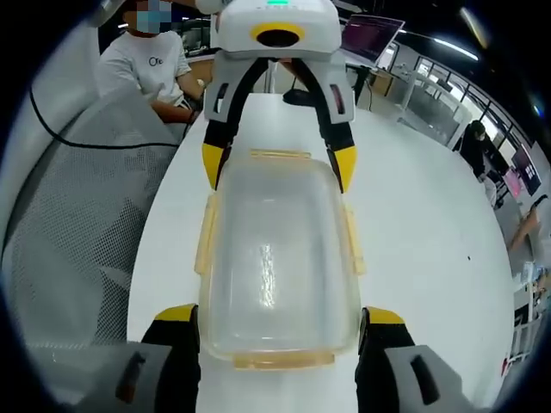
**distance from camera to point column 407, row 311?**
Approx. 16.5 cm

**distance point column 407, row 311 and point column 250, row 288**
Approx. 20.3 cm

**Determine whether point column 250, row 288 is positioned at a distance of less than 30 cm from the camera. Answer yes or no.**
Yes

